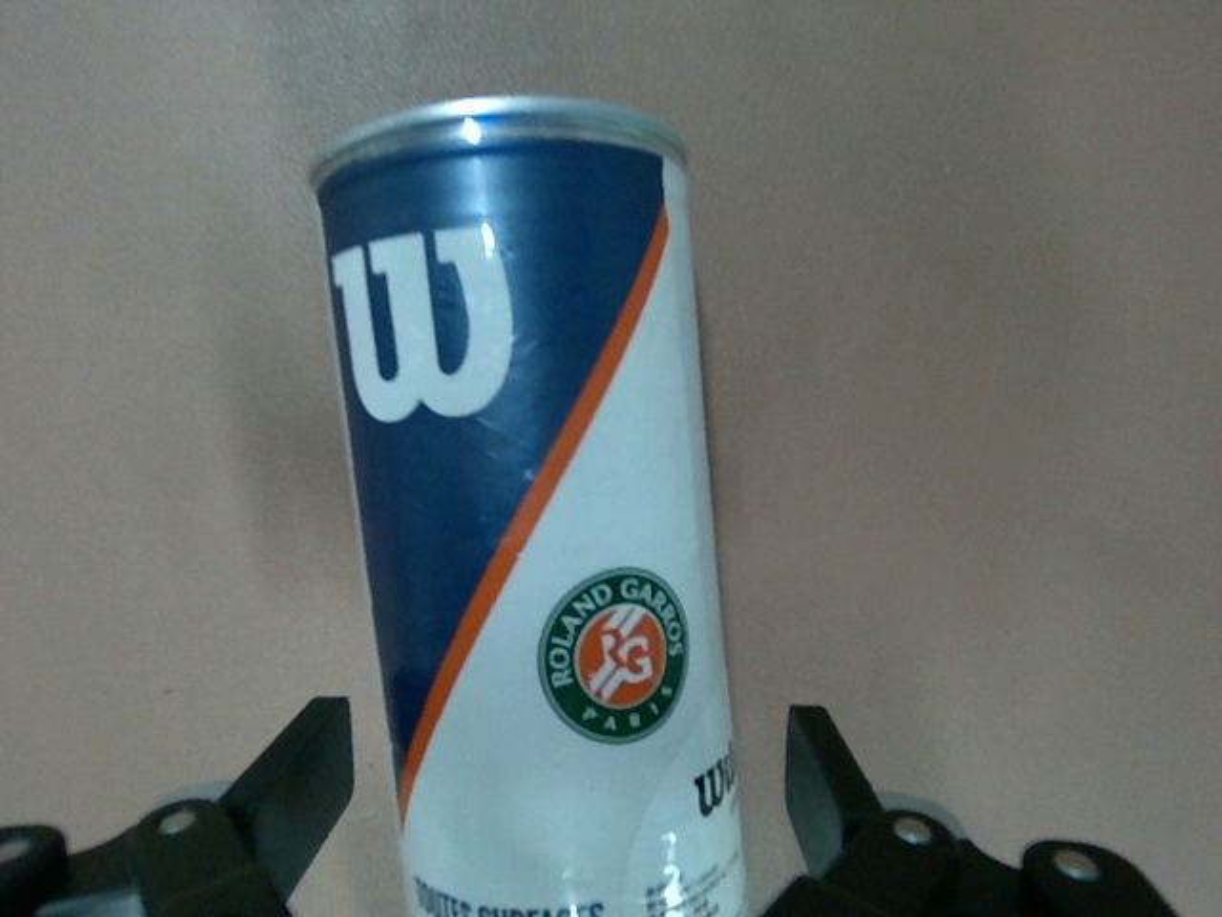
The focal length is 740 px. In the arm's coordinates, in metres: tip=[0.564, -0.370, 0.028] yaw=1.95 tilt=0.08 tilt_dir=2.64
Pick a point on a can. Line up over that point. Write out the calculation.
Can: pixel (506, 234)
Spot straight below the gripper: (570, 746)
Offset right in the picture ≈ -0.008 m
Offset up in the picture ≈ 0.101 m
Picture right, in the arm's axes = (cos(yaw), sin(yaw)) = (cos(1.95), sin(1.95)) = (-0.370, 0.929)
Picture up, in the arm's axes = (-sin(yaw), cos(yaw)) = (-0.929, -0.370)
Move = offset right × picture right + offset up × picture up = -0.008 × (-0.370, 0.929) + 0.101 × (-0.929, -0.370) = (-0.091, -0.045) m
New position = tip + move = (0.564, -0.370) + (-0.091, -0.045) = (0.473, -0.415) m
Length of the move = √((-0.091)² + (-0.045)²) = 0.102 m
Lined up to begin with (within 0.02 m)? 0.102 ≥ 0.02, so no
